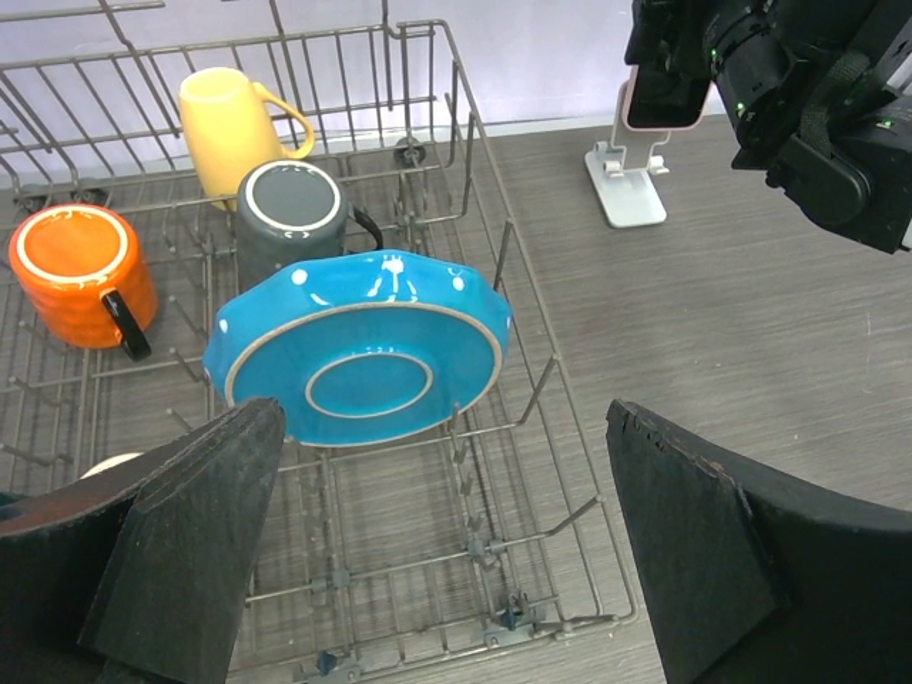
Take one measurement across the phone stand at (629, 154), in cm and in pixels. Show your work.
True size: about 8.1 cm
Edges: (587, 152), (660, 156)
Size in pixels = sqrt((660 - 587)^2 + (156 - 152)^2) = 73 px
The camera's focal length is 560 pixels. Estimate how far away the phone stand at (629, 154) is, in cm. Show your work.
Depth = focal length * true size / size in pixels = 560 * 8.1 / 73 = 62.1 cm
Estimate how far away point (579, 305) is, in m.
0.555
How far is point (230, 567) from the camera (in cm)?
11.4
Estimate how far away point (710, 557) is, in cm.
9.2
